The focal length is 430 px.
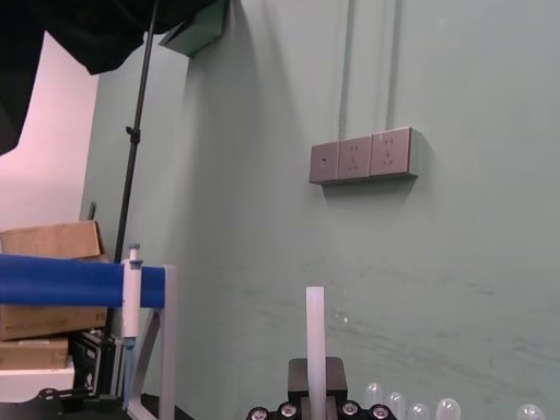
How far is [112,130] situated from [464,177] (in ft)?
6.640

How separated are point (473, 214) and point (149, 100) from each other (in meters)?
1.600

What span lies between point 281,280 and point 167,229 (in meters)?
0.689

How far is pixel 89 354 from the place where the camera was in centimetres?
165.1

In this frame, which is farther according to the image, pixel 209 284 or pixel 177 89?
pixel 177 89

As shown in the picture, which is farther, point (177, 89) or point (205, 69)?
point (177, 89)

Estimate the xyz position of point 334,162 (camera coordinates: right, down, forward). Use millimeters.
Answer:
(116, -102, 926)

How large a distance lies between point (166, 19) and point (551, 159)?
113.8cm

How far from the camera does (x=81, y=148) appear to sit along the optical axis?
2.574 m

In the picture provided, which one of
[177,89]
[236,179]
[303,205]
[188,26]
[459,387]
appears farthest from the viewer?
[177,89]

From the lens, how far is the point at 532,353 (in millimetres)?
608

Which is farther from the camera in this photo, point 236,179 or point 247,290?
point 236,179

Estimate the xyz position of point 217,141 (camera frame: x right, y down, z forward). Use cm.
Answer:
(-20.3, -22.1, 140.4)

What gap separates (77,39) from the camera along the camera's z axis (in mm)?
1210

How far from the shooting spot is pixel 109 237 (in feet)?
6.933

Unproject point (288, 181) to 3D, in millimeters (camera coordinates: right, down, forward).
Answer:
(21, -73, 1098)

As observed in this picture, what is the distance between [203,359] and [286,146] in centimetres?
67.9

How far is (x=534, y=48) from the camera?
67.2cm

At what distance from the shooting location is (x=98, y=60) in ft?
4.086

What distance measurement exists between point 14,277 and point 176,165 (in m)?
1.063

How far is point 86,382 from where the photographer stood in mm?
1643

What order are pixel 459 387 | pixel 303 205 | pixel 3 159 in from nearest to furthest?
1. pixel 459 387
2. pixel 303 205
3. pixel 3 159

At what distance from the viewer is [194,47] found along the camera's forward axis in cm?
158.0
